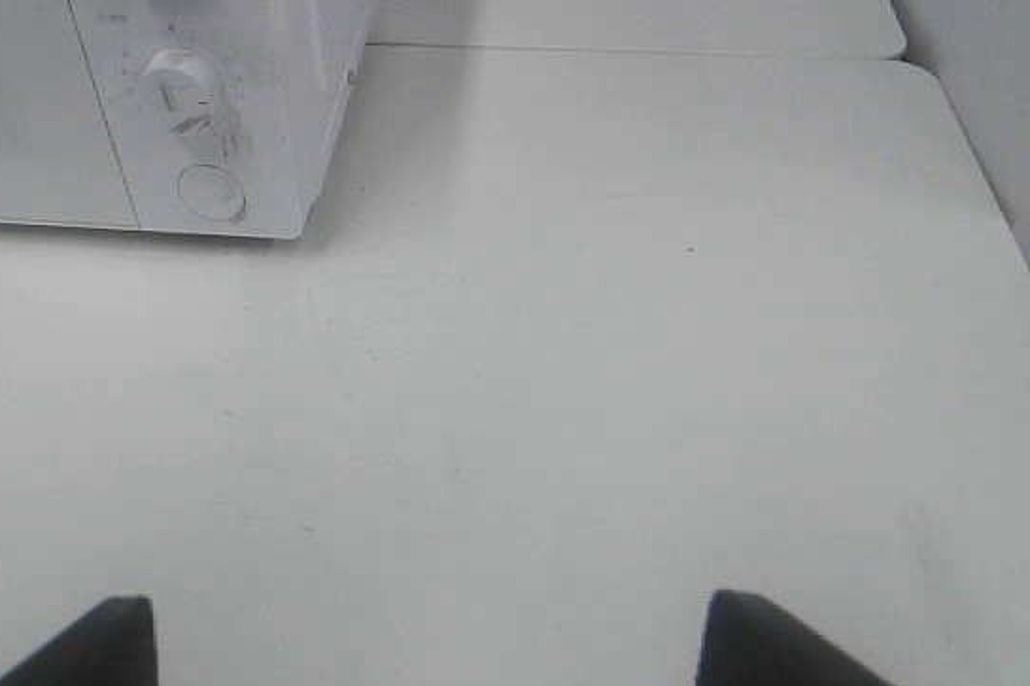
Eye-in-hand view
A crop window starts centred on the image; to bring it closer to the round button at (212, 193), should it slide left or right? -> Left
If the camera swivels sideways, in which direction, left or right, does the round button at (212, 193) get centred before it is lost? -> Left
